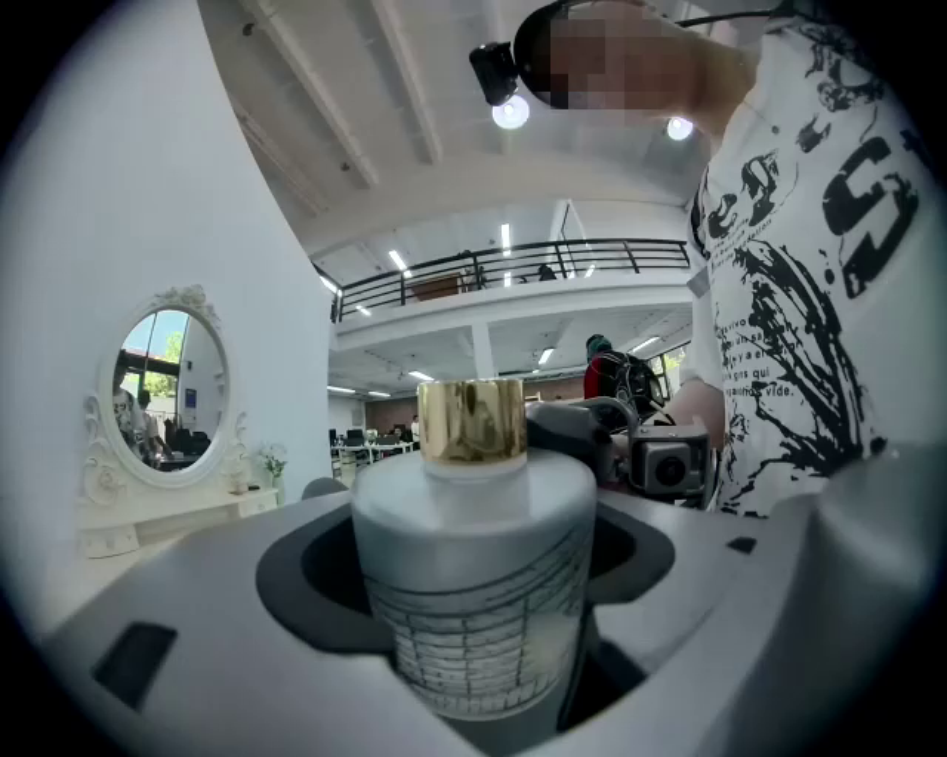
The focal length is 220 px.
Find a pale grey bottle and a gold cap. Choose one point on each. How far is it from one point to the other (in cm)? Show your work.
Pale grey bottle: pixel (475, 578), depth ≈ 4.6 cm
Gold cap: pixel (471, 420), depth ≈ 6.9 cm
Gap in the image plane ≈ 3.8 cm
Depth gap = 6.9 - 4.6 = 2.3 cm
Straight-line distance = sqrt(gap in the image plane^2 + depth gap^2) = sqrt(3.8^2 + 2.3^2) = 4.4 cm
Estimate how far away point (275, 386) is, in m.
0.896
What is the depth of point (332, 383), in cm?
530.3
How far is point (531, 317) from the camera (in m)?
3.130
